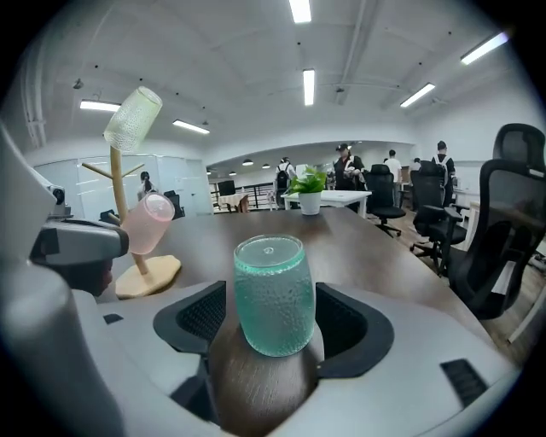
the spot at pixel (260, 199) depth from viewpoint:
4.93 metres
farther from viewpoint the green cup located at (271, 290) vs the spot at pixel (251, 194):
The spot at pixel (251, 194)
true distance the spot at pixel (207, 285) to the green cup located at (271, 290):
0.04 metres
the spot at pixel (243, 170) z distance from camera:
5.69 metres
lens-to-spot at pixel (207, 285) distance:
0.08 metres
